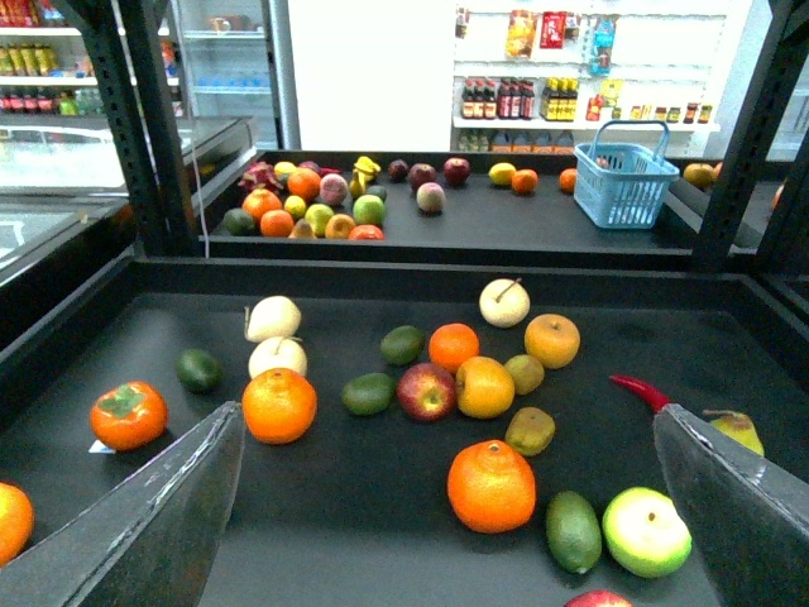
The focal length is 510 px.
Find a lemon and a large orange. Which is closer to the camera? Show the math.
Lemon: at (501, 173), depth ≈ 156.8 cm
Large orange: at (489, 481), depth ≈ 53.1 cm
Depths: 53.1 < 156.8
Closer: large orange
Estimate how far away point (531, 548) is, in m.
0.542
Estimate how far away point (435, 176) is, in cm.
153.3
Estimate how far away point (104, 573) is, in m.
0.061
